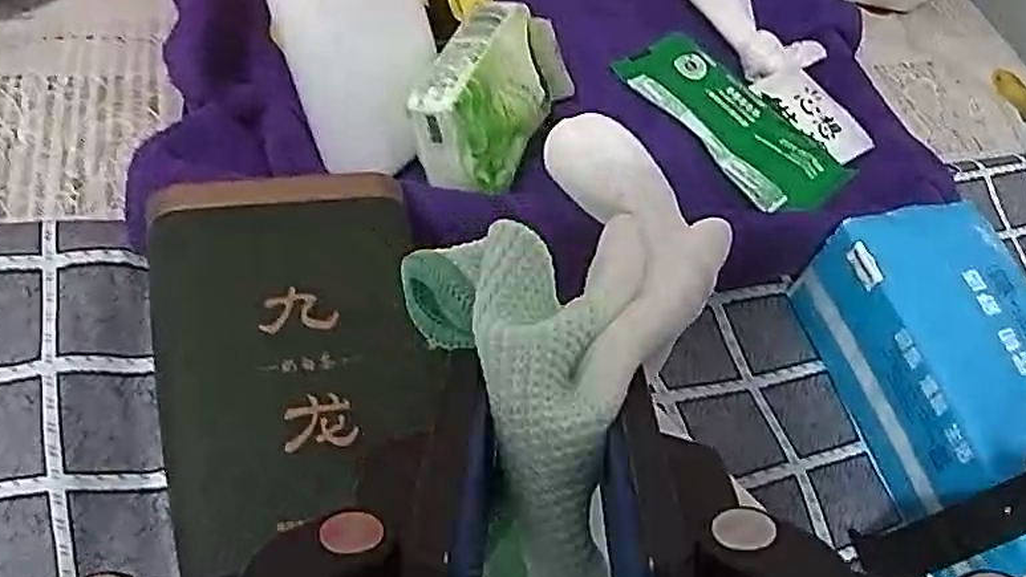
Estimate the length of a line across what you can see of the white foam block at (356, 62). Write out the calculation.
Real size ≈ 5.4 cm
Edge pixels: (293, 80), (432, 41)
Apparent size = sqrt((432 - 293)^2 + (80 - 41)^2) = 144 px
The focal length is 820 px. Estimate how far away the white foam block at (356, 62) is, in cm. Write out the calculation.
Depth = focal length * real size / apparent size = 820 * 5.4 / 144 = 30.8 cm
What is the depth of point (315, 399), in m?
0.193
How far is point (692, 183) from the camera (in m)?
0.364
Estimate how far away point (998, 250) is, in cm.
31.1
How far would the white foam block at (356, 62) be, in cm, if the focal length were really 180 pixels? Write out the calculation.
Depth = focal length * real size / apparent size = 180 * 5.4 / 144 = 6.8 cm
